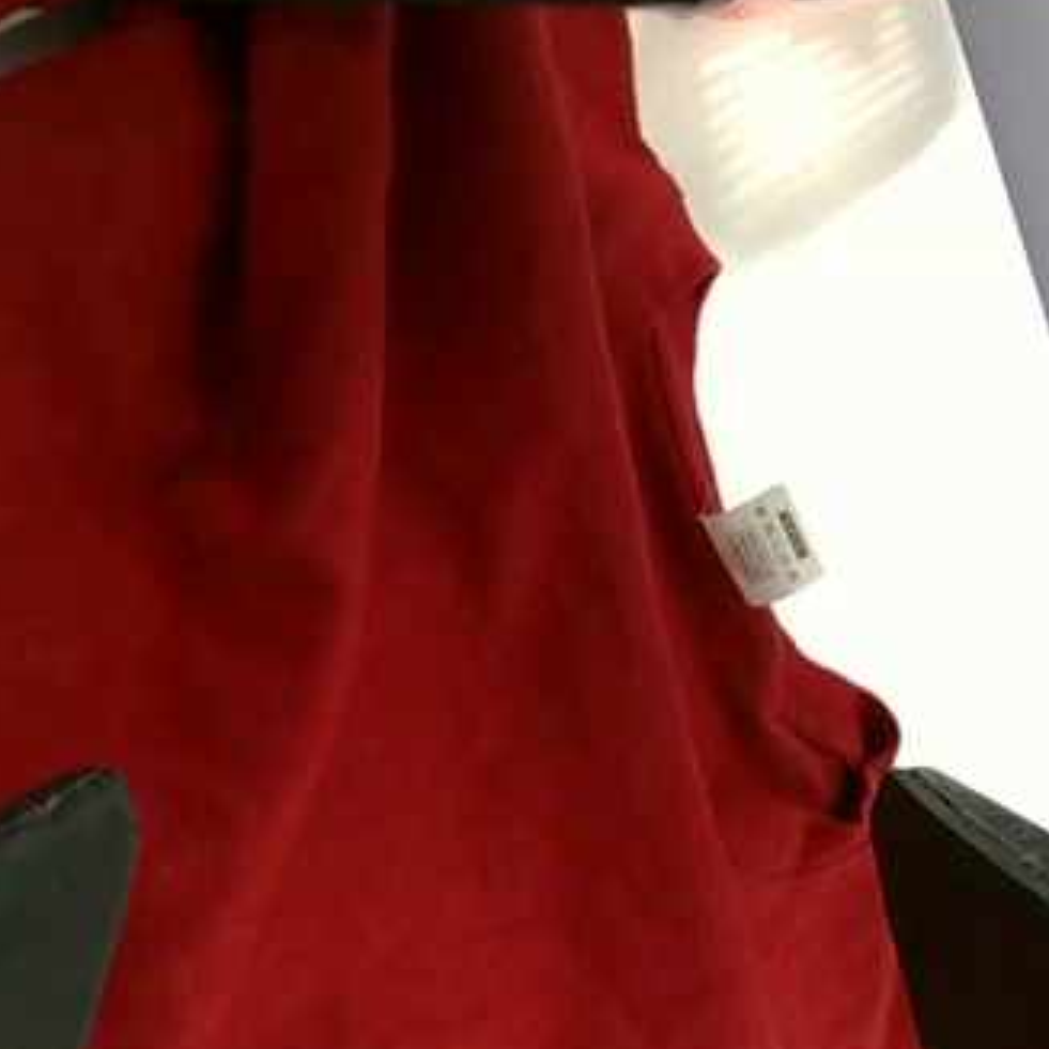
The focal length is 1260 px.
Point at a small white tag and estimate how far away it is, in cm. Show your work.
Location: (765, 540)
Endpoints: (744, 505), (788, 594)
Size in pixels = sqrt((788 - 744)^2 + (594 - 505)^2) = 99 px
True size: about 2.4 cm
Distance from the camera = focal length * true size / size in pixels = 1260 * 2.4 / 99 = 30.5 cm
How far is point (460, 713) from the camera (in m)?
0.236
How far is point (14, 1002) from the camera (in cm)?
11.7
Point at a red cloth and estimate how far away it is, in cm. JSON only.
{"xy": [194, 412], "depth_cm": 19.2}
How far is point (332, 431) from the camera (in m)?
0.194
